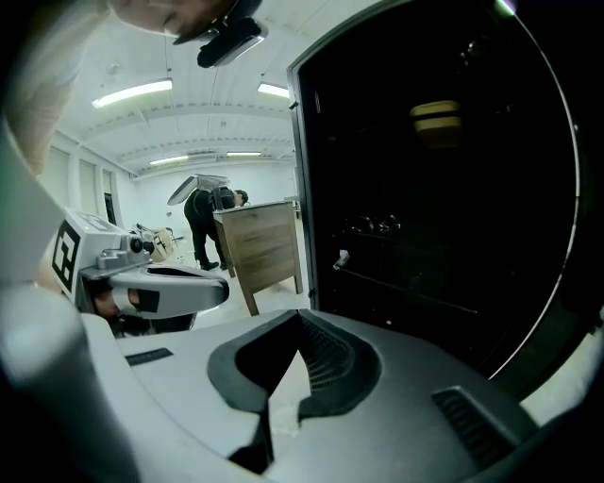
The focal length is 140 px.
**Question:** Would you say the cabinet seen at (x=260, y=244) or pixel (x=189, y=160) is farther from the camera? Reply in plain English.
**Answer:** Pixel (x=189, y=160) is further away.

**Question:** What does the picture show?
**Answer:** A fisheye view from a gripper shows a bright white room with a large dark cabinet-like unit, a wooden piece of furniture and people.

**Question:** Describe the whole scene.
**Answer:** The gripper's grey and black jaws fill the bottom of the view, with another gripper-like device bearing a black-and-white marker at the left. A large, dark, glossy cabinet-like unit takes up the right side, and part of a person's head shows at the top. Behind them is a white room with ceiling lights, where someone in dark clothes bends over near a wooden piece of furniture.

**Question:** How far are pixel (x=191, y=160) and pixel (x=294, y=258) from each other (meters)? Roughly is fine. Reply in plain English.
**Answer:** ~6.0 m

**Question:** Work out how far the cabinet seen at (x=260, y=244) is from pixel (x=189, y=160). Answer in meters. Roughly is fine. Reply in plain English.
**Answer:** About 5.9 m apart.

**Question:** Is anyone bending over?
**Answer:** Yes, a person in dark clothes is bending over in the background.

